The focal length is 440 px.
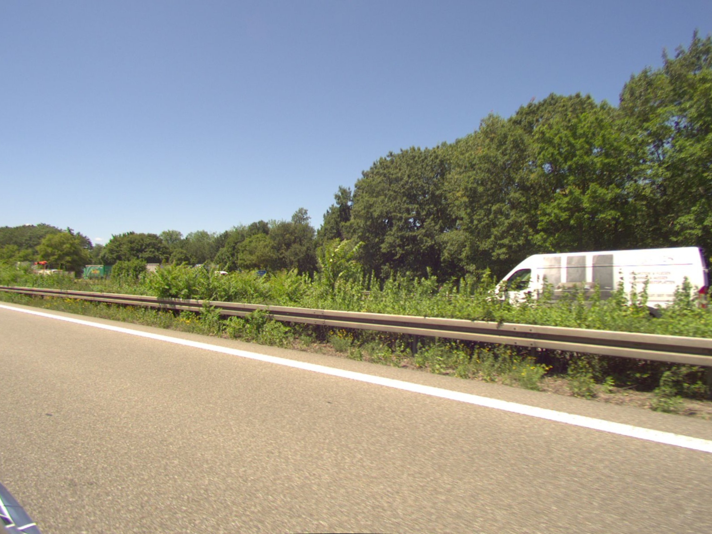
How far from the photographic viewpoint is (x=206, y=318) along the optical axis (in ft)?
36.1

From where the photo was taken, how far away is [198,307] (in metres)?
11.5

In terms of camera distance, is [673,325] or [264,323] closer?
[673,325]

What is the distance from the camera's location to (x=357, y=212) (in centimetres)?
6267

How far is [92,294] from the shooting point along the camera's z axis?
16.1 meters

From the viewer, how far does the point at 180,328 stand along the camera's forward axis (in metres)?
11.5

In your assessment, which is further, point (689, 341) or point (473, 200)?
point (473, 200)

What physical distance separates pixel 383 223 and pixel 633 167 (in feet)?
103

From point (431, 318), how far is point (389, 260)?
54173 millimetres

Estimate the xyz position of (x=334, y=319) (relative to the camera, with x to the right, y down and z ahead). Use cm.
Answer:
(-42, 98, 854)

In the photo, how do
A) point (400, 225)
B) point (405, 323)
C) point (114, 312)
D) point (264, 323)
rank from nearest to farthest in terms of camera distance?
point (405, 323), point (264, 323), point (114, 312), point (400, 225)

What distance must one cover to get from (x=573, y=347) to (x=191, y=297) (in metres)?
10.2

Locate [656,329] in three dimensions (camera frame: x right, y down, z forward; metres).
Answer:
(3.52, 0.71, 5.31)

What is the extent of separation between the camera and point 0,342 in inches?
362

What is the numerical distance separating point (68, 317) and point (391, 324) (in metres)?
11.9

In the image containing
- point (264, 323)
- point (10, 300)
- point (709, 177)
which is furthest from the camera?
point (709, 177)

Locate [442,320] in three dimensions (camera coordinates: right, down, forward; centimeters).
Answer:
(135, 82, 701)

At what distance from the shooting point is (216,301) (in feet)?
36.4

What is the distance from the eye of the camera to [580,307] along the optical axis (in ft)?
23.5

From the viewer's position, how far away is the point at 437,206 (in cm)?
5264

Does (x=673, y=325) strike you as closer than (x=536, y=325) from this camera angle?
Yes

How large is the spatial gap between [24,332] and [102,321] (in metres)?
2.26

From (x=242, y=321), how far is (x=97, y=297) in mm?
8932
